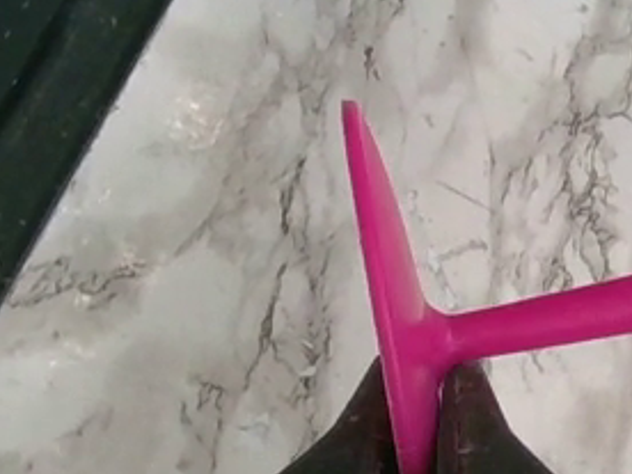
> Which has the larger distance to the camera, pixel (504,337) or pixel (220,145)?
pixel (220,145)
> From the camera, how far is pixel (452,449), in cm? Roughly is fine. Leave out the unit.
10
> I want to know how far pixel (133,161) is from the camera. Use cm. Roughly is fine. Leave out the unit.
31
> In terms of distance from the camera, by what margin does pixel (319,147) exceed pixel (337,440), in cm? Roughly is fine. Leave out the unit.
24
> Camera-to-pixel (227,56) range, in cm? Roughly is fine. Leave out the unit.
34
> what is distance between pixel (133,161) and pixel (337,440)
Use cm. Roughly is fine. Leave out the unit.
22
